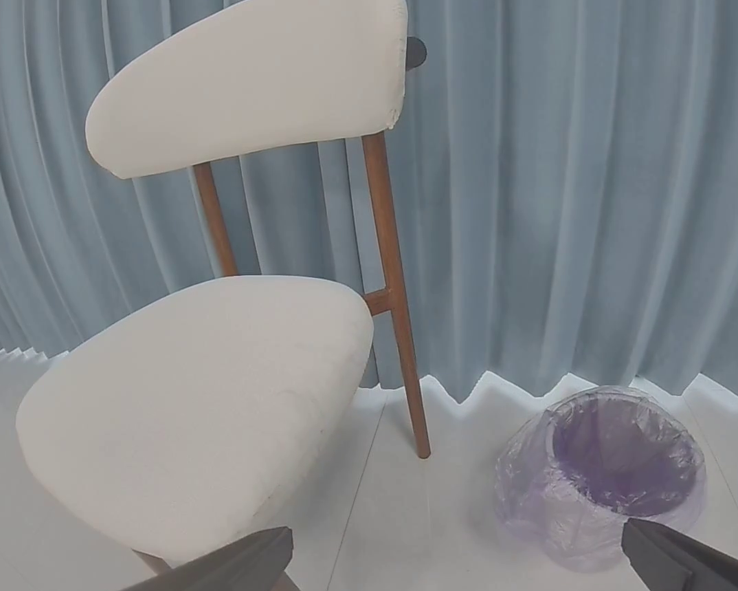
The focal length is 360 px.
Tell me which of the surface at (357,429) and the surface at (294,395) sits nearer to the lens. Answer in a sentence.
Between the surface at (357,429) and the surface at (294,395), the one more in the foreground is the surface at (294,395).

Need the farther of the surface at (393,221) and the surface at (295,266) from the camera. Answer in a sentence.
Of the two, the surface at (393,221) and the surface at (295,266), the farther is the surface at (295,266).

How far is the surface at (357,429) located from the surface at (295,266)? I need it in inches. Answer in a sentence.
Taking depth into account, the surface at (357,429) and the surface at (295,266) are 15.6 inches apart.

